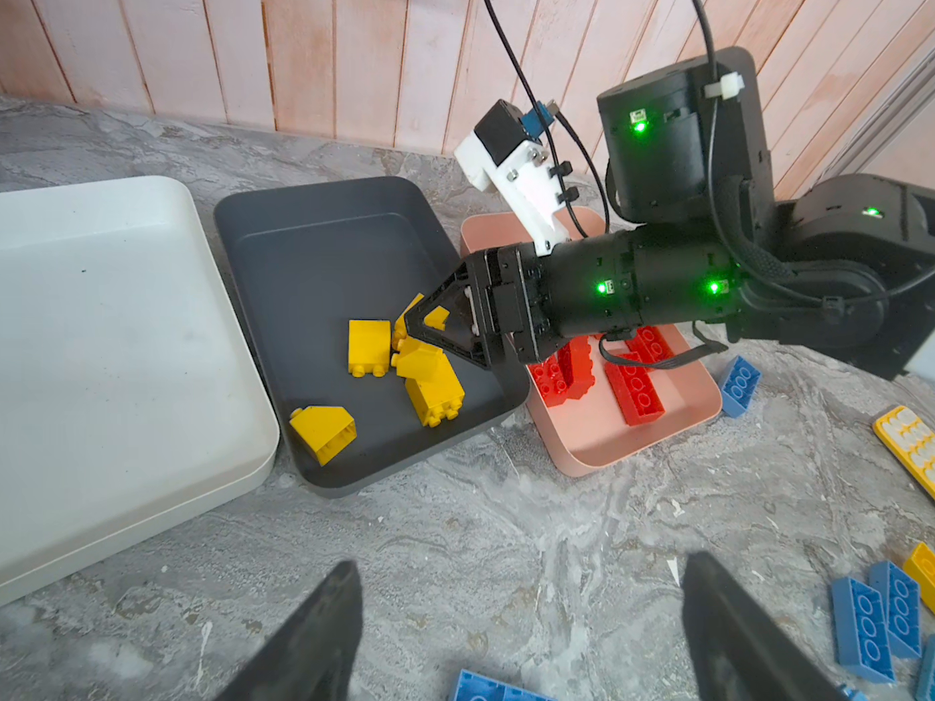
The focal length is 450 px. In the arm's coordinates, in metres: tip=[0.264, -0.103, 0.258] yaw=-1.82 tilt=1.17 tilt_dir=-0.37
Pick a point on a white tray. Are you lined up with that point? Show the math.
White tray: at (32, 362)
Spot straight below the gripper: (404, 678)
Gap right in the image ≈ -0.279 m
Gap up in the image ≈ 0.161 m
Image right, in the arm's axes = (cos(yaw), sin(yaw)) = (cos(-1.82), sin(-1.82)) = (-0.247, -0.969)
Image up, in the arm's axes = (-sin(yaw), cos(yaw)) = (0.969, -0.247)
Move = gap right · image right + gap up · image up = -0.279 · (-0.247, -0.969) + 0.161 · (0.969, -0.247) = (0.225, 0.231) m
New position = tip + move = (0.264, -0.103) + (0.225, 0.231) = (0.489, 0.128) m
Length of the move = √(0.225² + 0.231²) = 0.322 m
Lined up (within 0.02 m)? 0.322 ≥ 0.02, so no
